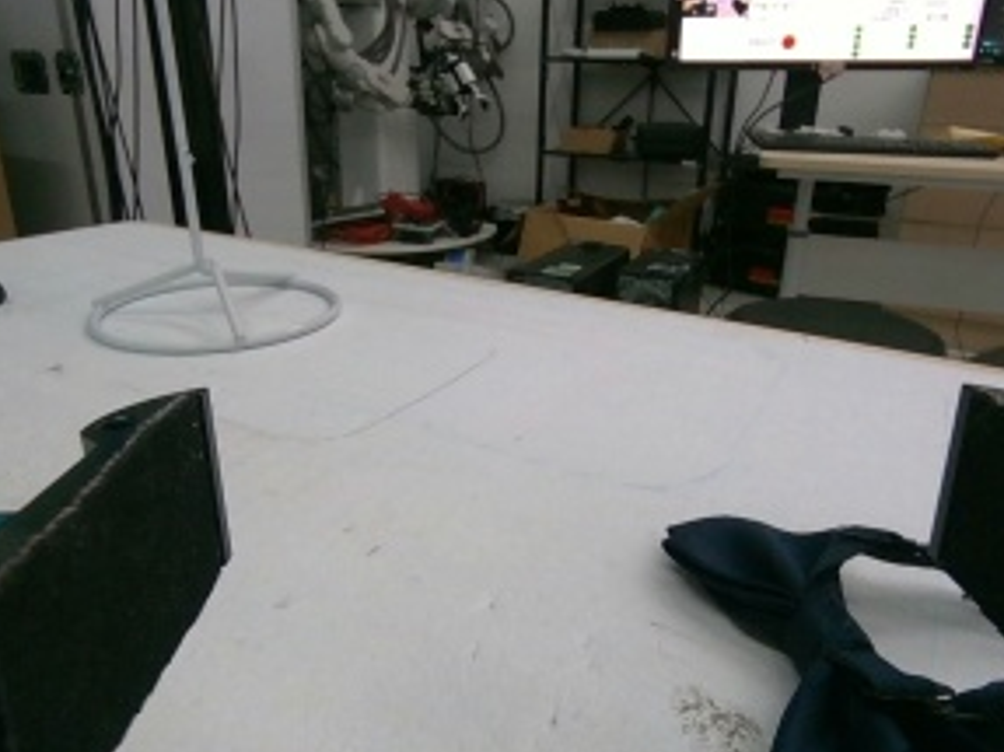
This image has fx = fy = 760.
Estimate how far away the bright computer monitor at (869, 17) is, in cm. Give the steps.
Real size ~ 57.2 cm
Edges: (673, 17), (977, 17)
Size in pixels = 977 - 673 = 304 px
Depth = focal length * real size / size in pixels = 760 * 57.2 / 304 = 143.0 cm
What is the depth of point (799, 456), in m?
0.29
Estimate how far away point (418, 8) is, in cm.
274.6
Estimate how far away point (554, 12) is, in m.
3.12
